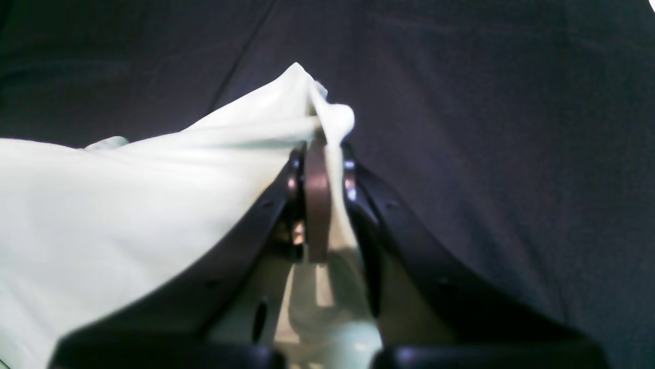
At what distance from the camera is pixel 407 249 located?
6.7cm

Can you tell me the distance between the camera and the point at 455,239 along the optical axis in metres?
0.19

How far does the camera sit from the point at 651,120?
183mm

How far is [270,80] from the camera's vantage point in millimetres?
230

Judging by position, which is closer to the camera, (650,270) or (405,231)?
(405,231)

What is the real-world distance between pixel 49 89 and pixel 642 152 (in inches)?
19.14

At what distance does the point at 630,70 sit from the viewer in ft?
0.62

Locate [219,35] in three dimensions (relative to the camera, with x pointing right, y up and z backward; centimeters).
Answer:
(-9.4, 13.0, -24.4)

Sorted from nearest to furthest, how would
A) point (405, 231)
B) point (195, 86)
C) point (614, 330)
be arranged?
point (405, 231) → point (614, 330) → point (195, 86)

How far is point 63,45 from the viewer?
270 mm

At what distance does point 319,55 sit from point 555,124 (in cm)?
18.0

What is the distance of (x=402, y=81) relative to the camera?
21.3cm

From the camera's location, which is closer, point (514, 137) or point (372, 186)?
point (372, 186)

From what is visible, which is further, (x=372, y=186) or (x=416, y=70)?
(x=416, y=70)

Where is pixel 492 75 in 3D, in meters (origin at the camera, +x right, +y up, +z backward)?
(0.120, 0.080, -0.204)

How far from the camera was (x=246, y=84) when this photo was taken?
0.23 metres

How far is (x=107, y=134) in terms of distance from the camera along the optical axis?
0.24 meters

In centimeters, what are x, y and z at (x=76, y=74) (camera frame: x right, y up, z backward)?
(-23.7, 10.4, -26.1)

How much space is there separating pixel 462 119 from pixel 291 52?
0.14 metres

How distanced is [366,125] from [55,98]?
0.29m

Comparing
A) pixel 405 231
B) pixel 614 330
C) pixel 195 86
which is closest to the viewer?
pixel 405 231

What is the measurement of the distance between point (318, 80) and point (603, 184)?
0.690ft

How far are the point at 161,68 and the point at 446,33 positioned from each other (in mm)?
241
